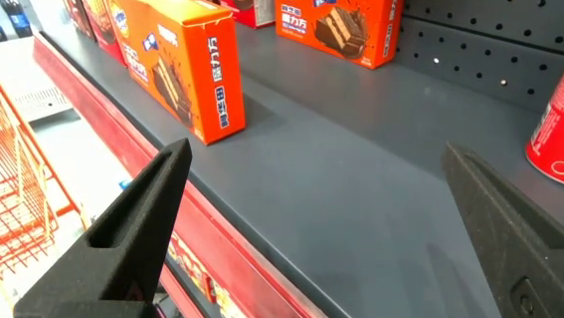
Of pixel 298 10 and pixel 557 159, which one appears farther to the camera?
pixel 298 10

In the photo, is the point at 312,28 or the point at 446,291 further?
the point at 312,28

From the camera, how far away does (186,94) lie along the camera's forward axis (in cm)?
27.7

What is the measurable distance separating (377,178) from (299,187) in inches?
2.50

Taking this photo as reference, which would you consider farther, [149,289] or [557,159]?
[557,159]

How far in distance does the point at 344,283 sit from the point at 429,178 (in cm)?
11.8

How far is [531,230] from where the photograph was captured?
3.15 inches

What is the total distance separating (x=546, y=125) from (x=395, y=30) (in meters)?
0.201

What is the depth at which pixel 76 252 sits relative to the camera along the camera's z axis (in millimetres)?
75

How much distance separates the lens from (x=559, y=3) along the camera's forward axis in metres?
0.271

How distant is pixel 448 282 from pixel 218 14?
0.242 metres

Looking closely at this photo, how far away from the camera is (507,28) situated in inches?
12.04

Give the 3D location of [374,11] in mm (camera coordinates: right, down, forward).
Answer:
(104, -166, 362)

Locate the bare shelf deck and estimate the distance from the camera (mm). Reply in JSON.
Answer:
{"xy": [356, 180], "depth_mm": 256}

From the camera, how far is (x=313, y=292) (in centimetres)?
18.9

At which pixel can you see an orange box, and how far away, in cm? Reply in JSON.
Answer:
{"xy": [177, 55], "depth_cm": 25.8}

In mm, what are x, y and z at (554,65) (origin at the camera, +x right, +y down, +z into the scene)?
(259, -89, 296)

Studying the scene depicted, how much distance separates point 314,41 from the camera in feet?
1.458

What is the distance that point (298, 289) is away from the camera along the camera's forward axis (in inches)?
7.46
